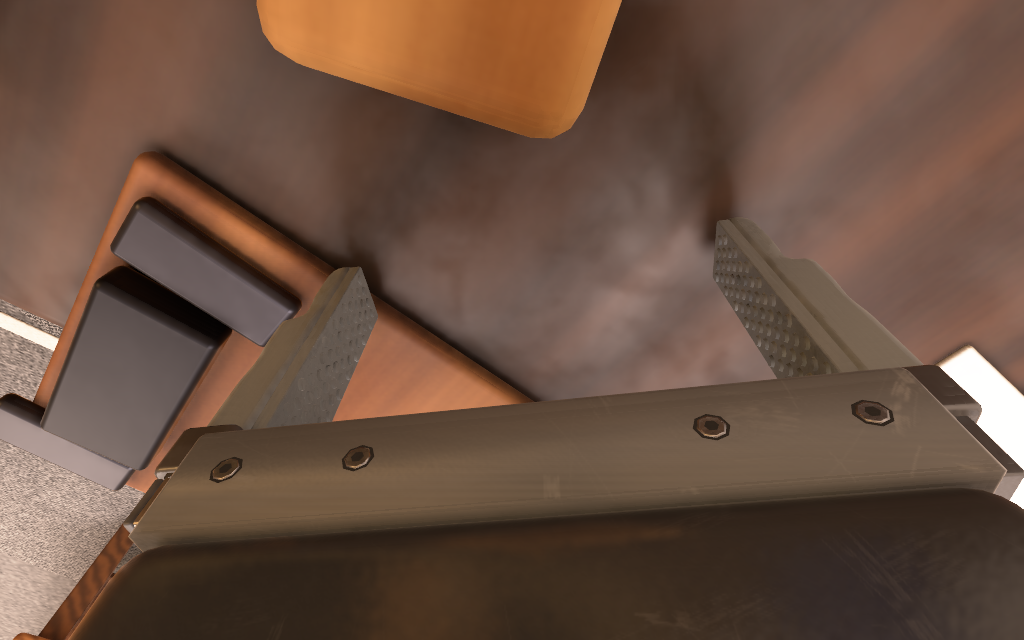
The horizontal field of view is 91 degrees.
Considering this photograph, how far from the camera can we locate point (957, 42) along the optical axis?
0.133 m

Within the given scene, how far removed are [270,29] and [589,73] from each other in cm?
5.5

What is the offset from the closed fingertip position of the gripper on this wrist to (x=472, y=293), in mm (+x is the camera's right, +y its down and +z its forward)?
(-22, 6, 17)

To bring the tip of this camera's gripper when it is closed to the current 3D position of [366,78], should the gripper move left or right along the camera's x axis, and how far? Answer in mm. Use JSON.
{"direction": "left", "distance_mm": 34}

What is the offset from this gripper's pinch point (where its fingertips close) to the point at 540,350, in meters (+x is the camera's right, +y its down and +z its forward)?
(0.003, 0.027, 0.031)

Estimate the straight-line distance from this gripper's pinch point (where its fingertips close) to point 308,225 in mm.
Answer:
77

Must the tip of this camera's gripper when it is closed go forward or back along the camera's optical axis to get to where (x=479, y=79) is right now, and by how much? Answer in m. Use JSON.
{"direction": "back", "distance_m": 0.076}

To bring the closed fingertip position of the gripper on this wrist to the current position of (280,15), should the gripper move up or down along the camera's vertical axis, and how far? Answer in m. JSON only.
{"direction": "up", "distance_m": 0.034}

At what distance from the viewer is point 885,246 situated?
166mm

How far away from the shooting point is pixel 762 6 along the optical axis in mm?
130

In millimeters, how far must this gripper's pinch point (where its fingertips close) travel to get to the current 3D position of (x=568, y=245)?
16

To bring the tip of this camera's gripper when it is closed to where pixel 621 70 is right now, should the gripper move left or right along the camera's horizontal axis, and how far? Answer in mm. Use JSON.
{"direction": "right", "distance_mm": 22}

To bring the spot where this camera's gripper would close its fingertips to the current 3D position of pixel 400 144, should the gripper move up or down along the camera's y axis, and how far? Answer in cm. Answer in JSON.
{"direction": "up", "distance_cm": 3.7}

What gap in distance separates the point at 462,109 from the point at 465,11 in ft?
0.051

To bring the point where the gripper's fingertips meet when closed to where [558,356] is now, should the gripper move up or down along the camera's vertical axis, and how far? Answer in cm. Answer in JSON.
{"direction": "down", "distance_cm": 3.0}

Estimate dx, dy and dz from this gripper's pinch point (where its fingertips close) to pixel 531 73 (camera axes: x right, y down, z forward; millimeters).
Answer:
(-5, -26, -77)

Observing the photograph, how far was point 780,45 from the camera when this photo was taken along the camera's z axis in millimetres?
135

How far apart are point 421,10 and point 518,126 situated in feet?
0.080

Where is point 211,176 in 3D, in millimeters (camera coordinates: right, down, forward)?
(-95, -45, 159)

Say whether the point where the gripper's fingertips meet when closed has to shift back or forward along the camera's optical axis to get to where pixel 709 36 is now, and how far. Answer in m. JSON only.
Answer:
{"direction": "back", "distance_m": 0.029}
